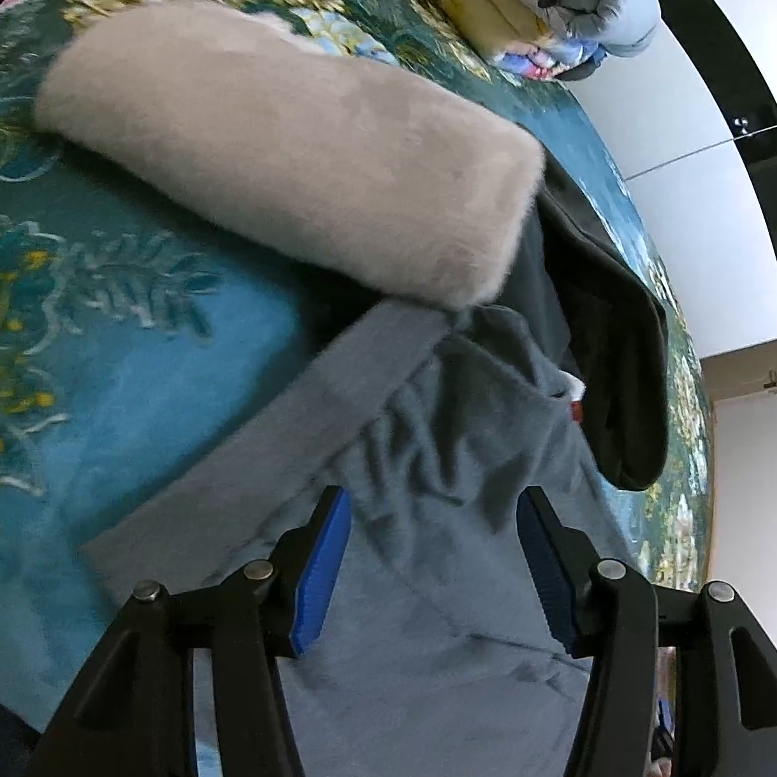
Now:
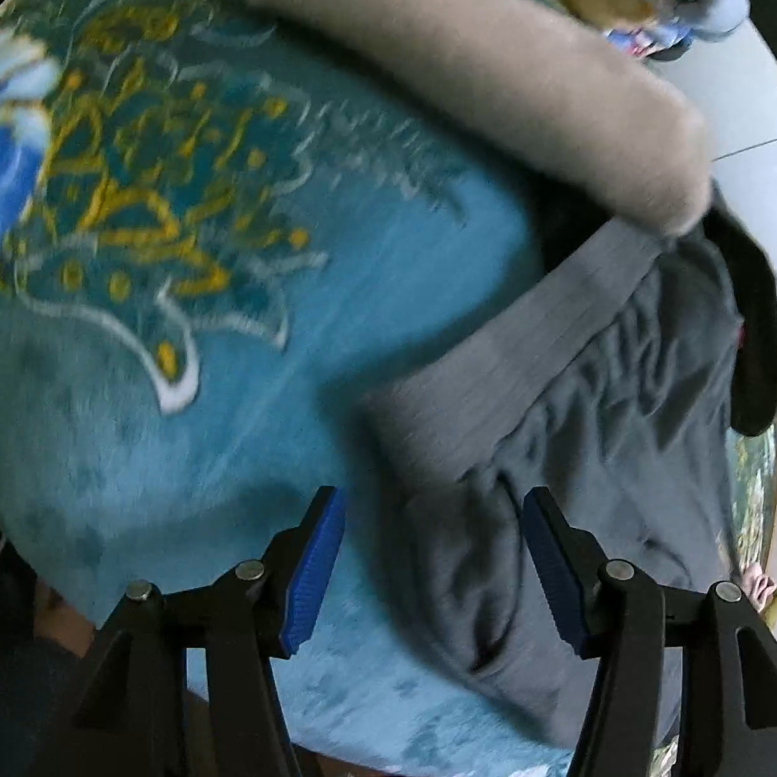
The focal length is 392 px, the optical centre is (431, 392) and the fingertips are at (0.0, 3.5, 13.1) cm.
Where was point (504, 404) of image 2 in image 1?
[211, 545]
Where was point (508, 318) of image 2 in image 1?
[224, 453]
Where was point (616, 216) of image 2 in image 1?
[385, 298]
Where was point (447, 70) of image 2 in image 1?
[179, 178]
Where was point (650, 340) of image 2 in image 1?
[419, 447]
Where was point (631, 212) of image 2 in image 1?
[403, 291]
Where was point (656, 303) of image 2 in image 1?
[430, 401]
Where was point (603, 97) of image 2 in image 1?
[357, 160]
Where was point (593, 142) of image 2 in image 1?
[335, 220]
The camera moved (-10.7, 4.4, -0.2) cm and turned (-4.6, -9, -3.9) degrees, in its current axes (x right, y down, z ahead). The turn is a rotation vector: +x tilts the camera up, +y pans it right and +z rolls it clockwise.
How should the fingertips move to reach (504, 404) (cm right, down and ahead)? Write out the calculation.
In image 1: (211, 545)
Lens distortion: too large to triangulate
Depth by eye ≈ 17.0 cm
Right of the camera = (x - centre x) * depth / focal length = (504 - 431) * 17.0 / 392 = 3.2 cm
Down from the camera = (y - centre y) * depth / focal length = (404 - 392) * 17.0 / 392 = 0.5 cm
Offset = (right, down, depth) - fingertips = (3.2, 0.5, 17.0) - (0.0, 3.5, 13.1) = (3.2, -3.0, 3.9) cm
Would the fingertips close on that exact spot? no
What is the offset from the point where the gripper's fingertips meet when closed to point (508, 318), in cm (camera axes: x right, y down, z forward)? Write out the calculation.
In image 1: (224, 453)
Lens distortion: too large to triangulate
Depth by eye ≈ 17.9 cm
Right of the camera = (x - centre x) * depth / focal length = (508 - 431) * 17.9 / 392 = 3.5 cm
Down from the camera = (y - centre y) * depth / focal length = (318 - 392) * 17.9 / 392 = -3.4 cm
Offset = (right, down, depth) - fingertips = (3.5, -3.4, 17.9) - (0.0, 3.5, 13.1) = (3.5, -6.9, 4.8) cm
Would the fingertips close on that exact spot? no
